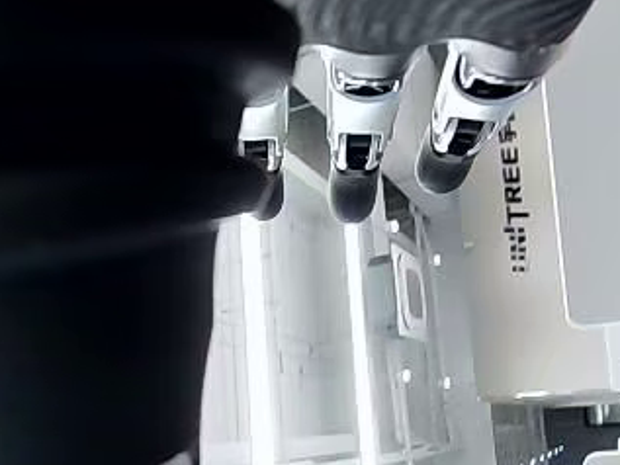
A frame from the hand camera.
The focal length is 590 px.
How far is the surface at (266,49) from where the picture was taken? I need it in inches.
Its depth is about 2.7 inches.
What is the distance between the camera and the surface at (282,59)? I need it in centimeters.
I'd say 7.2 centimeters.
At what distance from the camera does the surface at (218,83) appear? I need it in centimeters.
Looks like 6.4 centimeters.
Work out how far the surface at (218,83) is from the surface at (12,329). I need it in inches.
Just about 1.3 inches.
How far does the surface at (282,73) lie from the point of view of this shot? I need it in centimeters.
Looks like 7.3 centimeters.
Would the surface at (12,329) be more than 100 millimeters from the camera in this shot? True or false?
false
